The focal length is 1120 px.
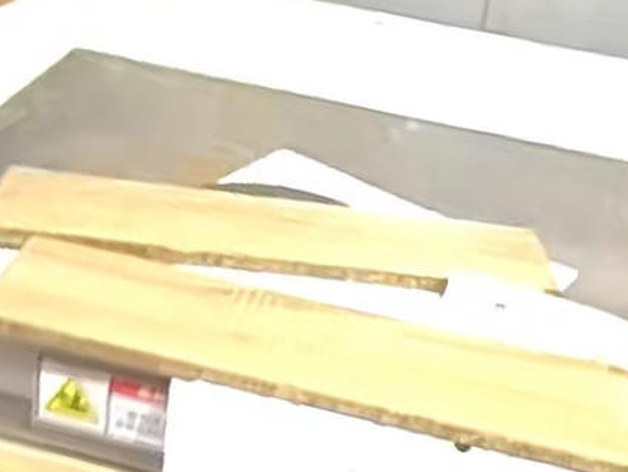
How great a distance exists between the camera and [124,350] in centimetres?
61.9

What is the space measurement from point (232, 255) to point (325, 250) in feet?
0.191

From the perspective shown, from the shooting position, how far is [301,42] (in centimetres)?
111.7

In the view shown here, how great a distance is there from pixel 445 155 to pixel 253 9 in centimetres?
31.8

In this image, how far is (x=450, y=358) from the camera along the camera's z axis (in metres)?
0.633

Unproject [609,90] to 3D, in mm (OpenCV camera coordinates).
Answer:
(289, -143, 1094)

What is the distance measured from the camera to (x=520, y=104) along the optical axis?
105.4cm

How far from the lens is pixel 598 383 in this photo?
0.633 metres

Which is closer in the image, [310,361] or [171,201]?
[310,361]

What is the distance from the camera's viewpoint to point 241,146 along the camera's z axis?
3.001ft

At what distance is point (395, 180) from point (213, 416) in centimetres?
34.8

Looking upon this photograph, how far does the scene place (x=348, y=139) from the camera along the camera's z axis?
95.0 cm

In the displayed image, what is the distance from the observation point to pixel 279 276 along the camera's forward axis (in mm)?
684

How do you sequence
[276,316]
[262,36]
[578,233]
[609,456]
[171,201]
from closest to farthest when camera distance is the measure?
[609,456], [276,316], [171,201], [578,233], [262,36]

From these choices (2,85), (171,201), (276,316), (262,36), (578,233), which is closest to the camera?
(276,316)

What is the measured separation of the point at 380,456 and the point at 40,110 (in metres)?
0.434

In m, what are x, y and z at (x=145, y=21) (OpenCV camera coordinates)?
(-0.164, -0.209, 1.082)

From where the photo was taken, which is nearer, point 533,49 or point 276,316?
point 276,316

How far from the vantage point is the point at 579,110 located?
1.053 meters

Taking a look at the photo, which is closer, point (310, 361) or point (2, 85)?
point (310, 361)

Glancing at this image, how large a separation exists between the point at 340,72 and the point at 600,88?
0.842ft

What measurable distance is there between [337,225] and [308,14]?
497 mm

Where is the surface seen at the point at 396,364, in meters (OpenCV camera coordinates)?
(0.046, 0.072, 0.628)
